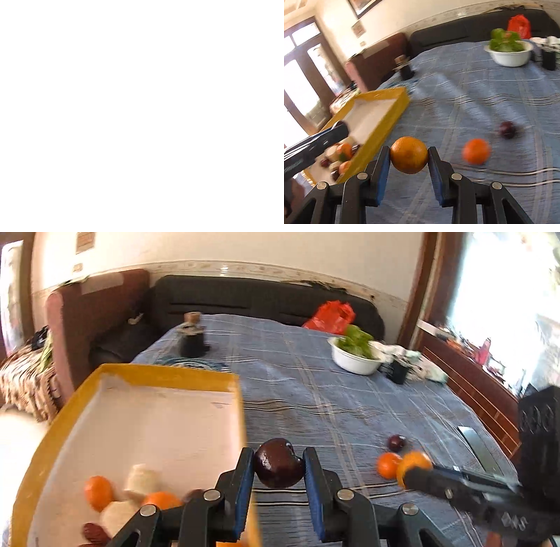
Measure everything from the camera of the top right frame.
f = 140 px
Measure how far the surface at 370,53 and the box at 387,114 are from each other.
Around 136.3 cm.
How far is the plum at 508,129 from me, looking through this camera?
About 17.6 cm.
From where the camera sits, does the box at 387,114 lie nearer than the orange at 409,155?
No
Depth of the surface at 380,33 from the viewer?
I'd estimate 199.4 cm.
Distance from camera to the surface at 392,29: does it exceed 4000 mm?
No
